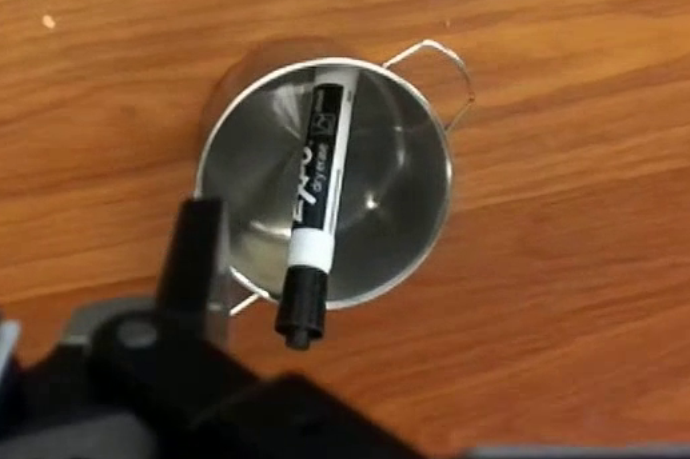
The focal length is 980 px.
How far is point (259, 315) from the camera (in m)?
0.44
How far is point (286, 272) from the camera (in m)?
0.38
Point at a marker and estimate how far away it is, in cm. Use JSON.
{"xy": [300, 324], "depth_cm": 36.8}
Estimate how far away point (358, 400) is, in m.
0.46
